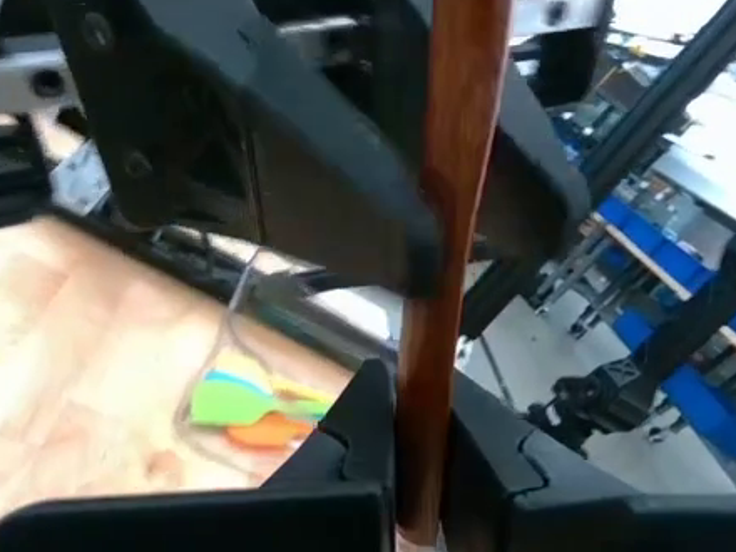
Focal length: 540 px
Between point (419, 432) and point (283, 360), how much farther out is the latter? In cm, please. Just the number.

47.3

Between point (517, 235) and point (649, 470), how much farther out is the latter? In cm, please. Just the number.

331.1

Between point (300, 179) and point (194, 332), how much farther out is the latter? In cm, please. Just the number.

42.4

